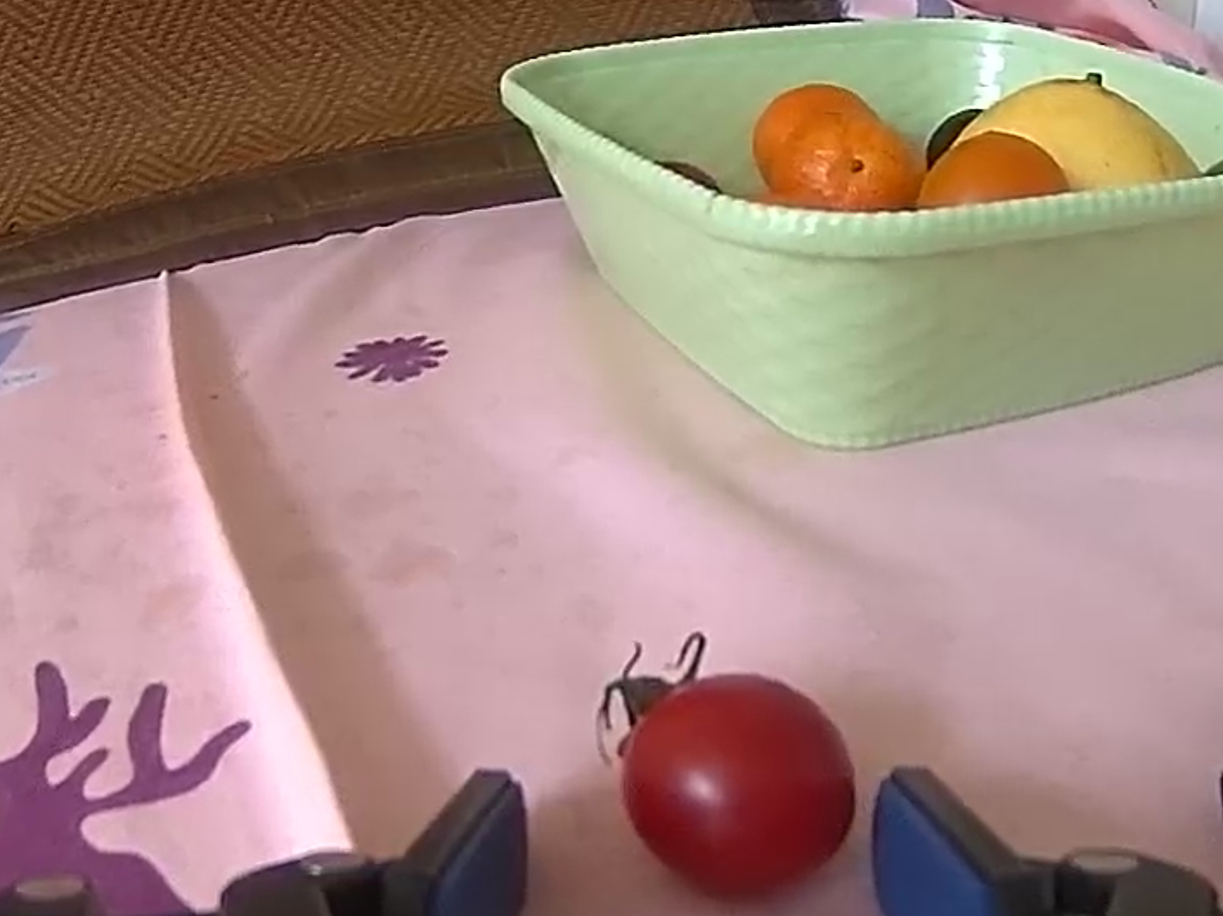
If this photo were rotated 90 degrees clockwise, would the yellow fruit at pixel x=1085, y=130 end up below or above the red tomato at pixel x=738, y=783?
below

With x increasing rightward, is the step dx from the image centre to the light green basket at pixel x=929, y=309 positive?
yes

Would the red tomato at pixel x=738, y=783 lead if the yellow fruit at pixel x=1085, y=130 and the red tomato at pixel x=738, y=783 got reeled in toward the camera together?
yes

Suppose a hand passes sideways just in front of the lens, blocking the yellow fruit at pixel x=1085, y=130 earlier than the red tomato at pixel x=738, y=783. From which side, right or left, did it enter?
right

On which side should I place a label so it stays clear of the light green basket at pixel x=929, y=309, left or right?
left

